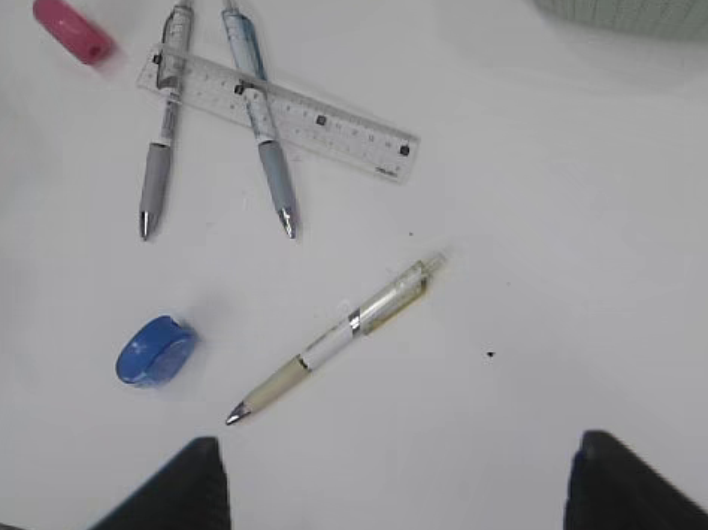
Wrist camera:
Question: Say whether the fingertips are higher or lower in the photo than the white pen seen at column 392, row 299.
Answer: In the photo, the fingertips appear lower than the white pen seen at column 392, row 299.

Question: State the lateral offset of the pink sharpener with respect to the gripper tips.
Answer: 17 centimetres left or so.

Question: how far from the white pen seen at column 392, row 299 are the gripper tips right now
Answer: It's 28 centimetres.

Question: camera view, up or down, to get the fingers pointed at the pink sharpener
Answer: Up, in the camera frame.

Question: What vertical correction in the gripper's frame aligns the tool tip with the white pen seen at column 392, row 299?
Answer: You'd move 9 centimetres down.

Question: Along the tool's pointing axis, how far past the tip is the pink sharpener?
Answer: 35 centimetres more.

